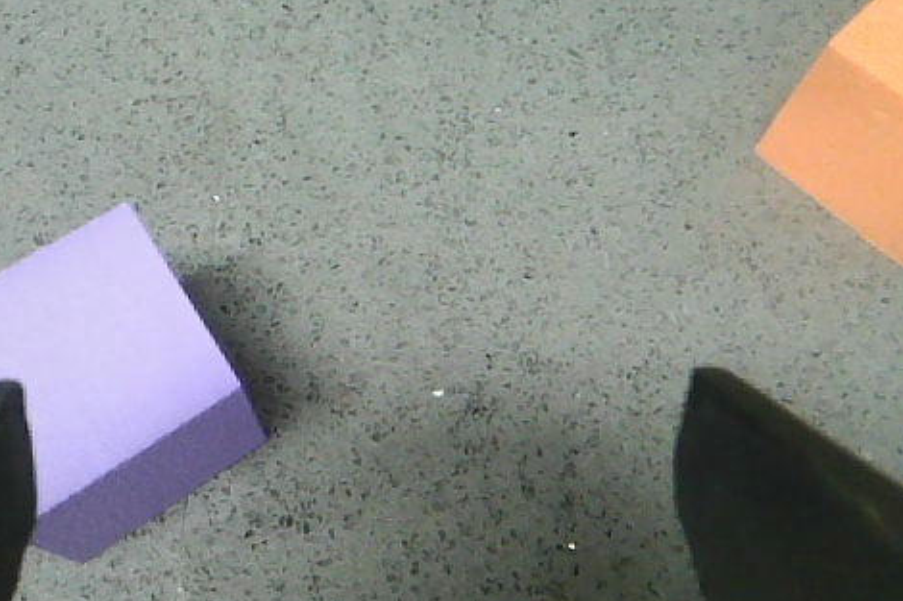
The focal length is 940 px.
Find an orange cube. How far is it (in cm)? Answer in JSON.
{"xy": [875, 131], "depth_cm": 27.2}
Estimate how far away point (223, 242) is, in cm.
30.6
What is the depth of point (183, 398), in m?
0.224
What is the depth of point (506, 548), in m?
0.264
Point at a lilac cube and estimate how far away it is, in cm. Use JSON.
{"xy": [141, 411], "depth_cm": 22.3}
